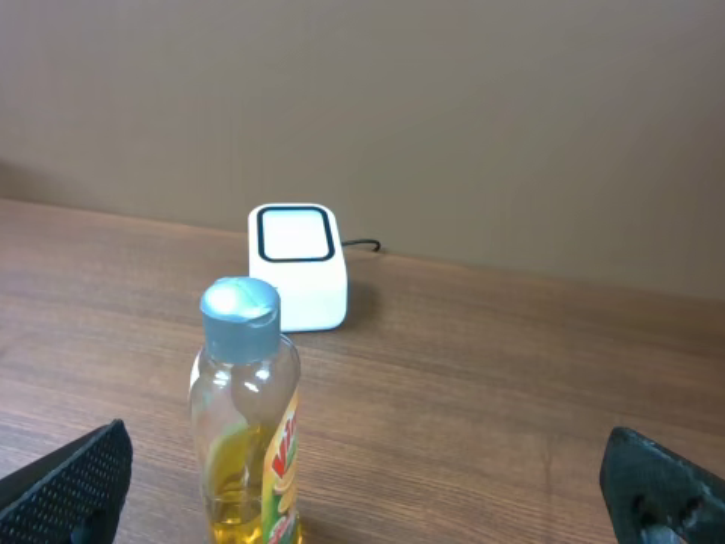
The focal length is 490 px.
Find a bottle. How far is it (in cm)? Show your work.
Position in the image: (248, 364)
Edges: (191, 411), (295, 410)
Size in pixels = √((295 − 191)² + (411 − 410)²) = 104 px
Actual size ≈ 4.3 cm
Distance = focal length × actual size ÷ size in pixels = 490 × 4.3 ÷ 104 = 20.3 cm
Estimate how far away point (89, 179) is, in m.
0.704
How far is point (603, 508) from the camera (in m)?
0.306
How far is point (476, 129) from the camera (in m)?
0.560
